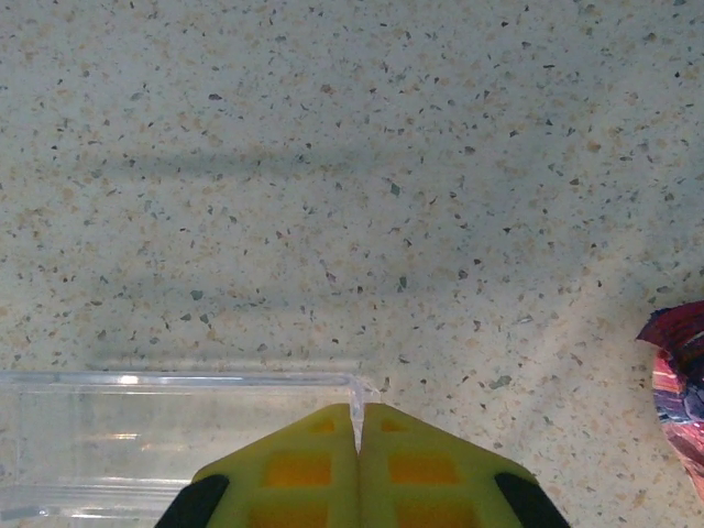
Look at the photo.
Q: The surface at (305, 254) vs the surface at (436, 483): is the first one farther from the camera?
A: Yes.
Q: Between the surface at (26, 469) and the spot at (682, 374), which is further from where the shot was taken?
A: The surface at (26, 469) is the farther one.
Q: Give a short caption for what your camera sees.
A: Yellow gripper beside a clear container on a speckled surface
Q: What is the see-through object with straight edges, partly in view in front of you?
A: A clear plastic container
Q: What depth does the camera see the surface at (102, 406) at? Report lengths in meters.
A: Estimated at 0.152 m.
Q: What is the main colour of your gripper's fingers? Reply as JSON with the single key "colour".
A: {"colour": "yellow"}
